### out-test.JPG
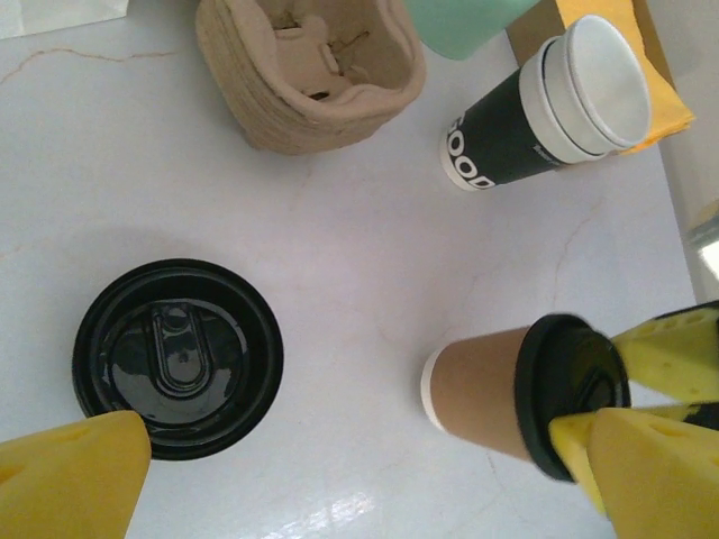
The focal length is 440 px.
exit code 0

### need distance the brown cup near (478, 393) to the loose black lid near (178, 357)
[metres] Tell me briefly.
About 0.162 meters.

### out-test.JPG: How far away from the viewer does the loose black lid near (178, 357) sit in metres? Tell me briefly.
Approximately 0.211 meters.

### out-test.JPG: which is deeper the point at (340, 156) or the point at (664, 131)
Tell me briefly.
The point at (664, 131), it's more distant.

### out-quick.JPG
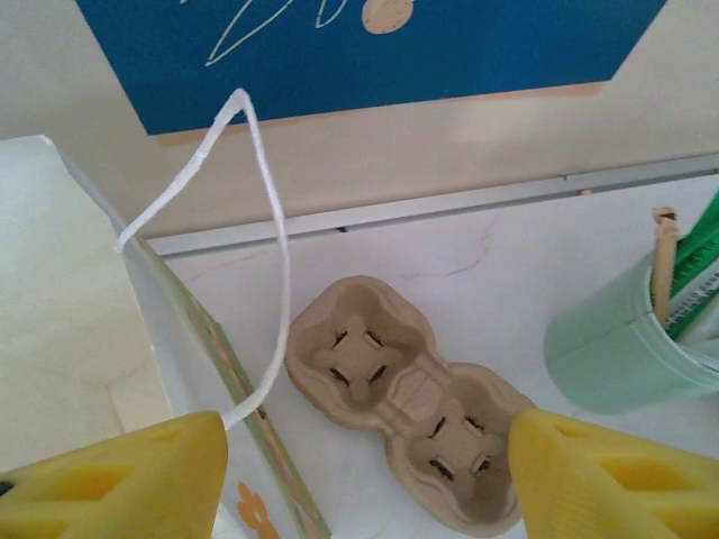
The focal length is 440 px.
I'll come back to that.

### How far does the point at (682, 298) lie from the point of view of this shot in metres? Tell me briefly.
The point at (682, 298) sits about 0.320 meters away.

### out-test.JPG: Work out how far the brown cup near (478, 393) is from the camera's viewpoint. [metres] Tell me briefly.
Looks like 0.251 meters.

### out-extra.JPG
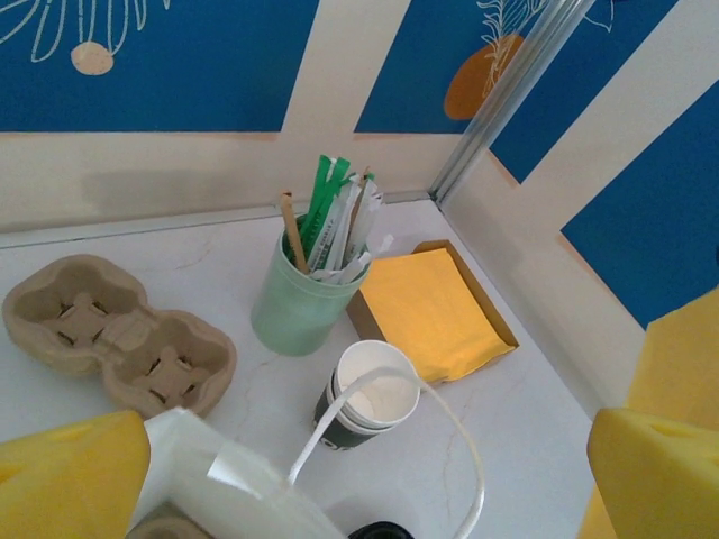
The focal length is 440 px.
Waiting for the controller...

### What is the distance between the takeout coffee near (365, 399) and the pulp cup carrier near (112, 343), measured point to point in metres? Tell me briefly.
Close to 0.242 meters.

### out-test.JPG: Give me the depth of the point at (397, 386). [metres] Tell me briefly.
0.308 meters from the camera.

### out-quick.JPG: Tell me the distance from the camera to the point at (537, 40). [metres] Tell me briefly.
Roughly 0.349 meters.

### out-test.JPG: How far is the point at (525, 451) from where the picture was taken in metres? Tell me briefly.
Roughly 0.225 meters.

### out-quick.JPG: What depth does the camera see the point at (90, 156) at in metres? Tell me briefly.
0.358 meters or so.

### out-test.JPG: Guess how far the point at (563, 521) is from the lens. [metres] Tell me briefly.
It's about 0.374 meters away.

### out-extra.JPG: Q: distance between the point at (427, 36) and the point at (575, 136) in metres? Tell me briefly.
roughly 0.292 meters

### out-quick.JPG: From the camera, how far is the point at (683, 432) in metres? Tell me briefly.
The depth is 0.405 meters.

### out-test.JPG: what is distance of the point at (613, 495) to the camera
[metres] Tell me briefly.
Somewhere near 0.086 meters.

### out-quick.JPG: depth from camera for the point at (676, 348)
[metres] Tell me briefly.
It's 0.274 meters away.

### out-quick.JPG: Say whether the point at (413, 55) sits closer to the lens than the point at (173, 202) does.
yes

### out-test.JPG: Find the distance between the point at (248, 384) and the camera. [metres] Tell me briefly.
Around 0.219 meters.

